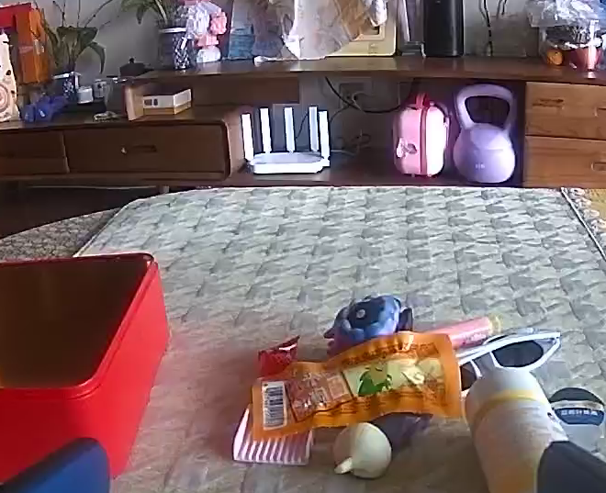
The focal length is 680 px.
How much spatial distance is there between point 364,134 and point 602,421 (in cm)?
187.8

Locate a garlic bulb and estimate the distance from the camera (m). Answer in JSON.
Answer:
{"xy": [365, 450], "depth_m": 0.342}

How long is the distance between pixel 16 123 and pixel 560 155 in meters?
1.781

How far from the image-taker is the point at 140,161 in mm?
2092

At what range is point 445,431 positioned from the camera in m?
0.380

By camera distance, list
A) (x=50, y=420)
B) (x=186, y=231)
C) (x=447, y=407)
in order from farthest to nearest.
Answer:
(x=186, y=231), (x=447, y=407), (x=50, y=420)

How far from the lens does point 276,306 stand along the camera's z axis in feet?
1.789

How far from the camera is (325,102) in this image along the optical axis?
216.3cm

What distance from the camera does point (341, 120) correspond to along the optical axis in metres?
2.194

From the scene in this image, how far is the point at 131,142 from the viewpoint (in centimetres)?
207.5

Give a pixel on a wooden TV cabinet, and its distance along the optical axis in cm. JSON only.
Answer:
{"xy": [342, 138], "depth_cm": 219.1}

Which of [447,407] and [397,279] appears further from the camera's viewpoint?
[397,279]

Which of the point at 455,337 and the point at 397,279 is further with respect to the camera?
the point at 397,279

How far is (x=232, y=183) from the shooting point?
6.694 ft

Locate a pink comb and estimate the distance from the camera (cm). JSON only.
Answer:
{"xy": [271, 442], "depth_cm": 37.7}

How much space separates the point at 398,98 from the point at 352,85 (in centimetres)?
15.6

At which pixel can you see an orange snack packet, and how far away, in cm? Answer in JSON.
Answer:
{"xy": [361, 386], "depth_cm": 38.4}

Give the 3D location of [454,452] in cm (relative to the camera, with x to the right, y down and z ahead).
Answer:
(8.3, 11.3, 36.1)

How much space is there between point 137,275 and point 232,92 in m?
1.651

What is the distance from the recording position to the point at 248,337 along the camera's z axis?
50.0 cm

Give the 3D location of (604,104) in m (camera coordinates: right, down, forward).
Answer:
(0.781, -0.380, 1.640)

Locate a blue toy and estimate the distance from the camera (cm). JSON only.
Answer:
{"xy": [370, 319], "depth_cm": 42.1}
